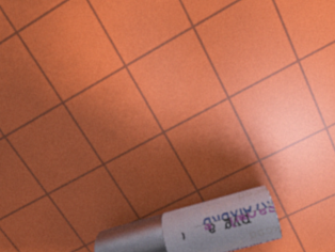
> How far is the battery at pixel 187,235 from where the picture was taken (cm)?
It's roughly 10.8 centimetres from the lens.
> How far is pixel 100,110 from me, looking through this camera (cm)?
Estimated at 12.2 centimetres.
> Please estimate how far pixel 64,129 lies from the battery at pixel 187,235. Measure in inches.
My estimate is 2.5 inches.
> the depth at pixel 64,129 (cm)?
That's 12.5 centimetres.
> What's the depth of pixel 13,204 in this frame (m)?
It's about 0.134 metres away.
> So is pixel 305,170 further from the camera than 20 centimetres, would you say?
No
